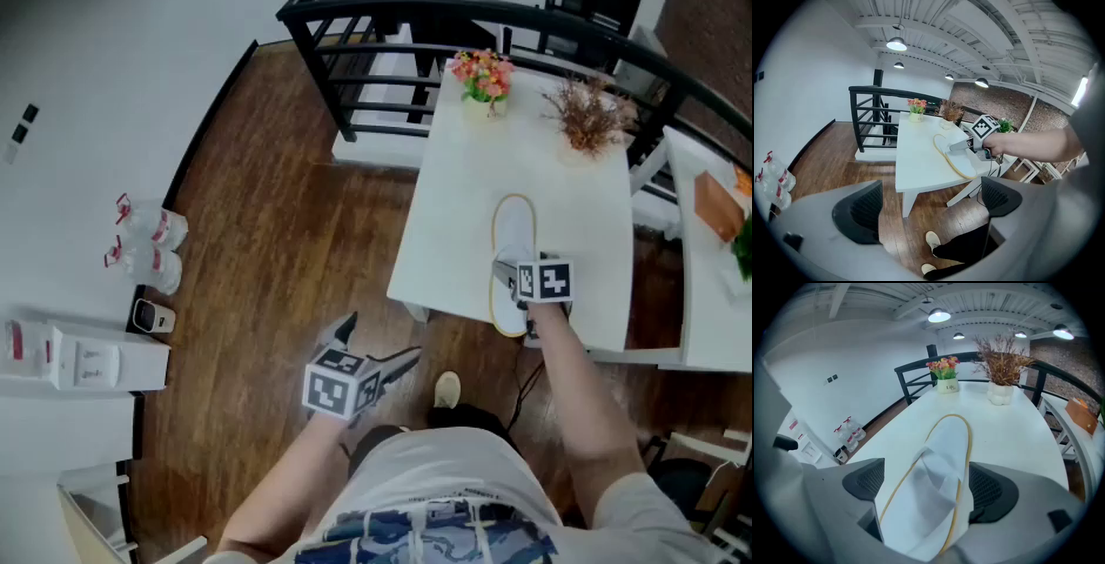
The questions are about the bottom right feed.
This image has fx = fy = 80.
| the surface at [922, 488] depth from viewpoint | 0.13 metres |
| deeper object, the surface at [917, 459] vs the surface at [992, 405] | the surface at [992, 405] |
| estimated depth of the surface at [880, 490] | 0.13 metres |
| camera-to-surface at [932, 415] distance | 0.30 metres |
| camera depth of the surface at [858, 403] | 1.54 metres |
